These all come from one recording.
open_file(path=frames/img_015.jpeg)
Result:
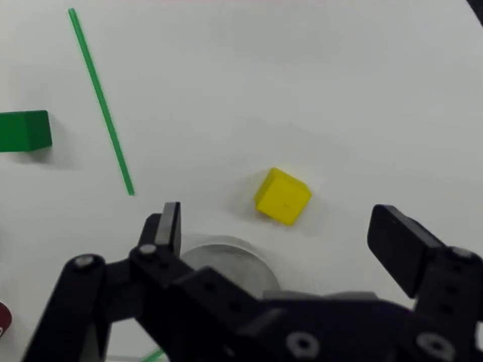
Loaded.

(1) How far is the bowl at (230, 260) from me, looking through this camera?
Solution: 48.8 cm
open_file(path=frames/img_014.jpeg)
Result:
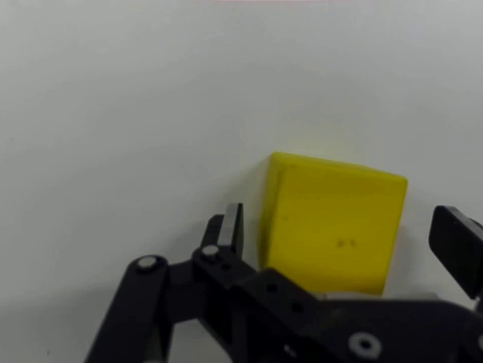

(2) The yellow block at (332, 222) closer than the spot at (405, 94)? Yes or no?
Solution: yes
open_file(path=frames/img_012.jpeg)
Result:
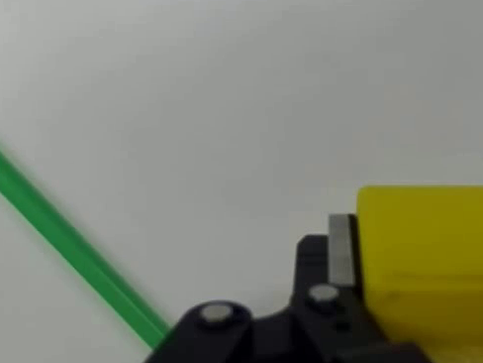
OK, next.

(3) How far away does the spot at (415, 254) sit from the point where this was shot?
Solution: 12.8 cm
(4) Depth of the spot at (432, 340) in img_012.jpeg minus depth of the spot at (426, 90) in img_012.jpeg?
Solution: -7.9 cm
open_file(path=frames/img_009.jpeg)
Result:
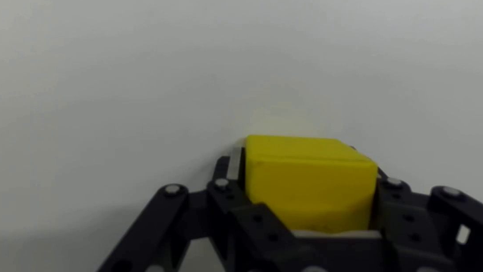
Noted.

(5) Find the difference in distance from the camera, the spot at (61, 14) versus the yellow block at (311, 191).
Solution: 2.2 cm
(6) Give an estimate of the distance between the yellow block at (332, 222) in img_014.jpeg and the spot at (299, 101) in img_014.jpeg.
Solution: 6.6 cm
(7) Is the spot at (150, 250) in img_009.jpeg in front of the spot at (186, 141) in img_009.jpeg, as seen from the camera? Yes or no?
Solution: yes
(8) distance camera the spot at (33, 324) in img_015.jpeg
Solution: 52.8 cm
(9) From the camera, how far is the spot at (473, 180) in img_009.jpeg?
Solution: 18.7 cm
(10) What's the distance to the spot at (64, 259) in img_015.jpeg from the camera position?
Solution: 50.0 cm
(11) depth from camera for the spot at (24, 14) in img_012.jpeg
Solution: 22.1 cm
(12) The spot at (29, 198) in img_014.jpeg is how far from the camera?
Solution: 17.9 cm
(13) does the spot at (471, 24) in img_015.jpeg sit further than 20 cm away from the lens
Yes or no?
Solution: yes
